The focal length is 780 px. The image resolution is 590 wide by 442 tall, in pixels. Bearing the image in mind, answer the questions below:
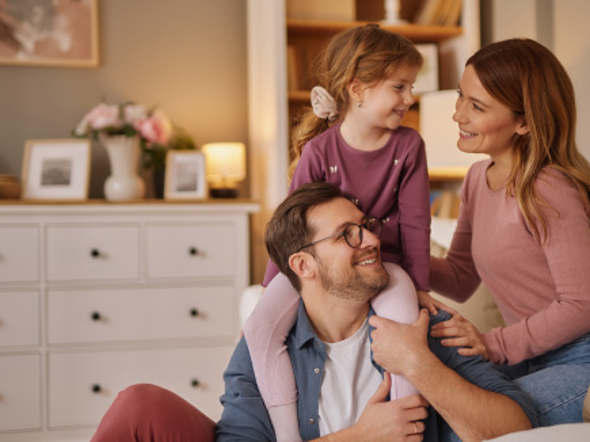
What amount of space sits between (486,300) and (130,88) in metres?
2.18

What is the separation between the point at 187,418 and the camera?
59.5 inches

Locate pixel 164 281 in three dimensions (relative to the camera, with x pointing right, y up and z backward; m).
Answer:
(-0.53, -0.25, -3.22)

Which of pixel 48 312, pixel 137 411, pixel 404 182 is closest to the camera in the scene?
pixel 137 411

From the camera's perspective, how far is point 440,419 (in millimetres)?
1604

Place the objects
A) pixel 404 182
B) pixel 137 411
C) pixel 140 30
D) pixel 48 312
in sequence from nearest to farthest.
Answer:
pixel 137 411 < pixel 404 182 < pixel 48 312 < pixel 140 30

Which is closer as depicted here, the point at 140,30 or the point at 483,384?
the point at 483,384

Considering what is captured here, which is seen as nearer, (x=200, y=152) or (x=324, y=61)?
(x=324, y=61)

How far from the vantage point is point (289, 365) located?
157 cm

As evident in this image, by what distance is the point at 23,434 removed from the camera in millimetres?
3102

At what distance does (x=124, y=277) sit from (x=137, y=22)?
1.33 metres

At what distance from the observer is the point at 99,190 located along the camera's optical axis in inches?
147

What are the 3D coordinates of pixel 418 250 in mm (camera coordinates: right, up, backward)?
(295, -70, -1854)

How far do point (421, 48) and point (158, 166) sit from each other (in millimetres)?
1360

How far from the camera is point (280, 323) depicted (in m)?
1.61

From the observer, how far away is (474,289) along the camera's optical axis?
2100 mm

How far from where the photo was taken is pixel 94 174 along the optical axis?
12.2 ft

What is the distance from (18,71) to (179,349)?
5.02 ft

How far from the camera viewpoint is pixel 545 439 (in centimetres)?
135

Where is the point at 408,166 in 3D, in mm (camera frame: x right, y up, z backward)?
(279, 135, -1903)

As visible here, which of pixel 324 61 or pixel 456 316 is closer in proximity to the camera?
pixel 456 316

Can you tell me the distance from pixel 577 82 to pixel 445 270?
1508mm

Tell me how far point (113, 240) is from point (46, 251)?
256mm
